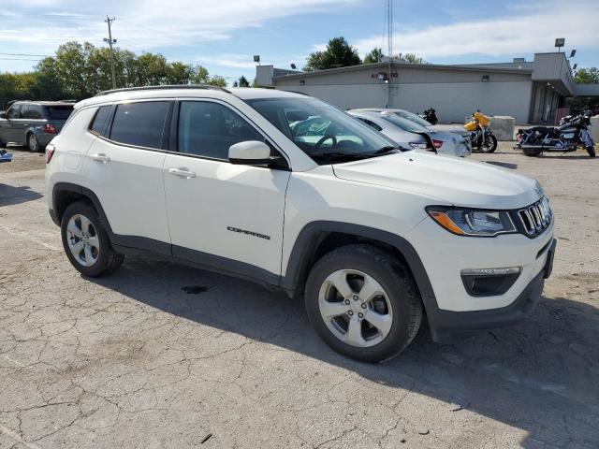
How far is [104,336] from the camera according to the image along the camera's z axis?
3.70 m

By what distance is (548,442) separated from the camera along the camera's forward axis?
99.8 inches

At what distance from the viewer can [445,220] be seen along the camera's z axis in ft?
9.33

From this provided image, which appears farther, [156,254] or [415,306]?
[156,254]

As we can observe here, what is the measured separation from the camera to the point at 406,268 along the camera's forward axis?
3.09 metres

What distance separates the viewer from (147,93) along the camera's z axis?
4387 millimetres

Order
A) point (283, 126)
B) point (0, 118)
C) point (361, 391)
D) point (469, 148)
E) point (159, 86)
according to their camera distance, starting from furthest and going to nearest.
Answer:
1. point (0, 118)
2. point (469, 148)
3. point (159, 86)
4. point (283, 126)
5. point (361, 391)

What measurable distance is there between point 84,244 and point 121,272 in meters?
0.47

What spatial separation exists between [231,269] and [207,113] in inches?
49.3

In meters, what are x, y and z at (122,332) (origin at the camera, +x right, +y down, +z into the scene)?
(-1.35, 0.82, 3.76)

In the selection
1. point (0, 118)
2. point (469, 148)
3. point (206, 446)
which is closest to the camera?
point (206, 446)

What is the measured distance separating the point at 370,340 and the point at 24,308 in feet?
9.70

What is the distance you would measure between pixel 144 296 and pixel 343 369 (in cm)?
210

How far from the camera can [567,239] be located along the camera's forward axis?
19.9 ft

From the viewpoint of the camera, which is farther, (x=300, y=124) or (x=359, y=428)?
(x=300, y=124)

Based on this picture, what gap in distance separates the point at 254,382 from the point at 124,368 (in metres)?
0.89

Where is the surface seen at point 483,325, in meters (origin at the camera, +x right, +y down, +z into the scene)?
(1.07, 0.59, 2.89)

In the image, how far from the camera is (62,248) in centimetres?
586

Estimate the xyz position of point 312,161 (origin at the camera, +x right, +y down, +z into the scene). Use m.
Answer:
(0.09, -0.44, 3.41)

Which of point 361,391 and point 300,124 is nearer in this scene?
point 361,391

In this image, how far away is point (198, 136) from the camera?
394cm

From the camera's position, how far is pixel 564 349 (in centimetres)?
345

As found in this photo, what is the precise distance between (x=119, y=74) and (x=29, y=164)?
2717 inches
